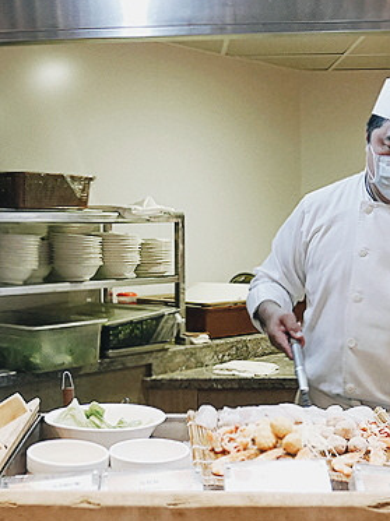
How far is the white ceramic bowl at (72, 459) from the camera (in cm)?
102.4
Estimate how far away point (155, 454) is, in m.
1.002
